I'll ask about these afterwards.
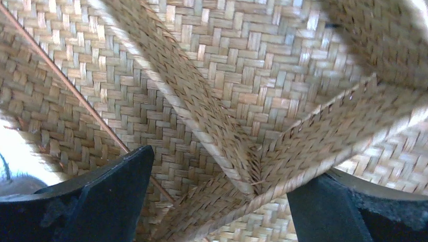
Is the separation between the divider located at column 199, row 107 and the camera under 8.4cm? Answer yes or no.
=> no
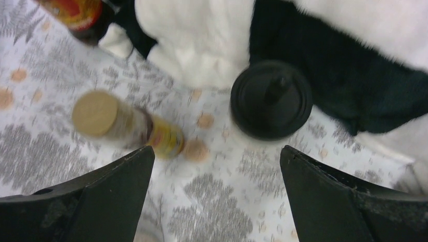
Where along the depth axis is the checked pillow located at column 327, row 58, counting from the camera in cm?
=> The camera is 16.3cm from the checked pillow located at column 327, row 58.
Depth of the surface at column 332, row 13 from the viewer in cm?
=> 14.2cm from the camera.
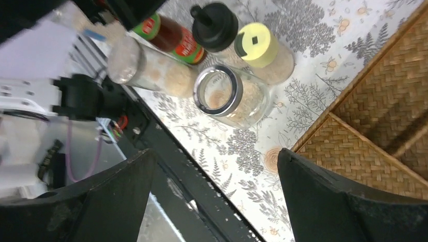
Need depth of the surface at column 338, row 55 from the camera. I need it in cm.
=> Maybe 31.8cm.
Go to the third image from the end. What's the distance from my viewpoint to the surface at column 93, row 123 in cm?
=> About 18.0cm.
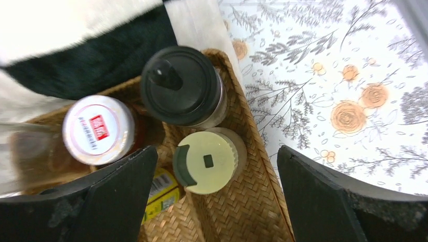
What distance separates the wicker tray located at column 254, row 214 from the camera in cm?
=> 25.9cm or so.
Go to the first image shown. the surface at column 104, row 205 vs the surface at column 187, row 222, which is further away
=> The farther one is the surface at column 187, row 222.
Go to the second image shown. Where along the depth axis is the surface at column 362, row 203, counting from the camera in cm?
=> Somewhere near 6.5cm.
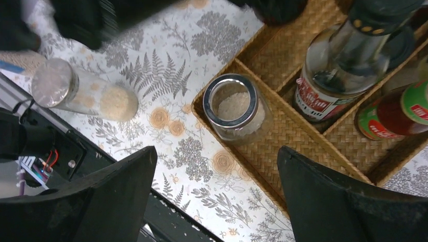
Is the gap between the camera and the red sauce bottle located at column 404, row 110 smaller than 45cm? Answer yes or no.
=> yes
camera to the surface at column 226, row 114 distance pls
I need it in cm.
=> That's 28.1cm.
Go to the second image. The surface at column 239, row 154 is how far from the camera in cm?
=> The depth is 26.9cm.
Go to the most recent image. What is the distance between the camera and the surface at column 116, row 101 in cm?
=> Roughly 38.5cm.
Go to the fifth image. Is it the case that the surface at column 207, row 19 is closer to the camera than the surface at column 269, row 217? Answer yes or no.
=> no
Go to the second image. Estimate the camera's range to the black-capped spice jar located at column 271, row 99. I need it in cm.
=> Roughly 15.6cm from the viewpoint.
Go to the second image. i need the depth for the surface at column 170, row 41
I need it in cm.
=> 26.7cm from the camera.
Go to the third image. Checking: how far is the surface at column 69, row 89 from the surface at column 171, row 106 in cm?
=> Somewhere around 18.6cm.
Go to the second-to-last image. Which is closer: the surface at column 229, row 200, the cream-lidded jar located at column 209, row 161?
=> The cream-lidded jar located at column 209, row 161 is closer.
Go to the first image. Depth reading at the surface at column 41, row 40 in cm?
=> 17.1cm from the camera.
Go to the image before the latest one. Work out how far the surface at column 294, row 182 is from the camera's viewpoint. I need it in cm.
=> The depth is 11.7cm.
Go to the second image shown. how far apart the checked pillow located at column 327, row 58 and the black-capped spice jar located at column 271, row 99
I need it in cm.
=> That's roughly 5.4cm.
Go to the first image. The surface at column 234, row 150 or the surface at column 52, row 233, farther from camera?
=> Looks like the surface at column 234, row 150.
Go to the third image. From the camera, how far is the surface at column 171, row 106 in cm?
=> Estimated at 46.6cm.
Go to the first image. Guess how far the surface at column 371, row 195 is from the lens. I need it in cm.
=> That's 6.6cm.
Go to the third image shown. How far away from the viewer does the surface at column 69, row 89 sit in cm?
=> 41.0cm.
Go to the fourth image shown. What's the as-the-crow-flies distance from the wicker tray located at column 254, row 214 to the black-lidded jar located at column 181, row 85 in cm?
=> ~17.7cm
